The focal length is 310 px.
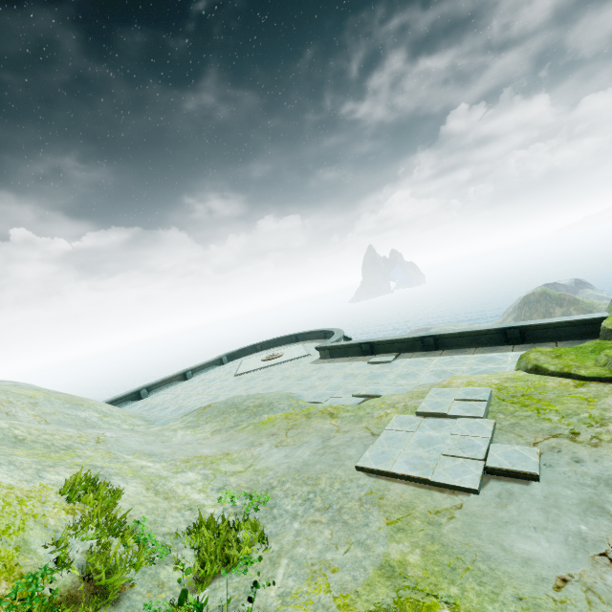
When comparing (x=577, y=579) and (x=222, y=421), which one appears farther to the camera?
(x=222, y=421)

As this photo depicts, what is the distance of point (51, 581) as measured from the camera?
3.74 m

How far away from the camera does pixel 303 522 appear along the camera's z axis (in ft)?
17.9

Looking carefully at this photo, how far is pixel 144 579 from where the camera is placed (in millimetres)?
4348

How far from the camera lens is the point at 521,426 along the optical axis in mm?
6727

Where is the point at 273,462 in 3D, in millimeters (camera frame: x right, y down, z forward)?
(-822, 4014, 7855)

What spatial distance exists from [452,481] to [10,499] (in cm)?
694

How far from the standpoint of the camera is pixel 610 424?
6043 millimetres

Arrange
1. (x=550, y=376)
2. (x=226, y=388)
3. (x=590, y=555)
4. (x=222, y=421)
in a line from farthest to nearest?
(x=226, y=388), (x=222, y=421), (x=550, y=376), (x=590, y=555)

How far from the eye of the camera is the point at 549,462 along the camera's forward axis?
5500 mm

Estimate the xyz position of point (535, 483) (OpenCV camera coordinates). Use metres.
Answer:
(3.86, 2.98, 5.13)

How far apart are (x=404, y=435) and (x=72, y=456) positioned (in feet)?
25.1

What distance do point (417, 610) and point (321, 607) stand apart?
1.31 m

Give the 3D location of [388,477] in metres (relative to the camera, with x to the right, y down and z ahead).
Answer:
(1.66, 3.45, 6.15)

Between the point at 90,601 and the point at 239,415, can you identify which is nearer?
the point at 90,601

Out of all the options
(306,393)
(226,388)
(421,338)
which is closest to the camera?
(306,393)

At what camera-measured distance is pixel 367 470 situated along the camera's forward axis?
6.45 metres

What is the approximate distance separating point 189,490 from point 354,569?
4015 millimetres

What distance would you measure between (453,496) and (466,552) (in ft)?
3.69

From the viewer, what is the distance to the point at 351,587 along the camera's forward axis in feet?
12.8

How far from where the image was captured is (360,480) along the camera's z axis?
628 centimetres

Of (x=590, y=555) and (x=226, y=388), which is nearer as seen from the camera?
(x=590, y=555)

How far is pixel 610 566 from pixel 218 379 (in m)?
21.6
